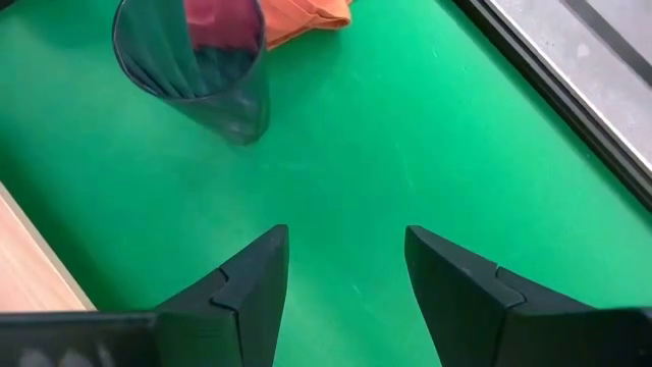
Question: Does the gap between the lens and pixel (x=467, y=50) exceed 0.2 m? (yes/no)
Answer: Yes.

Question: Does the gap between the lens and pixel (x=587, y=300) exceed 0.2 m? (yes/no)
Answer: Yes.

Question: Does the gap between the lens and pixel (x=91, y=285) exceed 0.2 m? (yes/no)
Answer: Yes.

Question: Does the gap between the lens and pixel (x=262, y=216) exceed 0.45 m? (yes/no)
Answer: No.

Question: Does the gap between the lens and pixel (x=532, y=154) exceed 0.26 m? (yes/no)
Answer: Yes.

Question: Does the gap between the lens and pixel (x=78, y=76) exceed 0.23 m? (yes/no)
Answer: Yes.

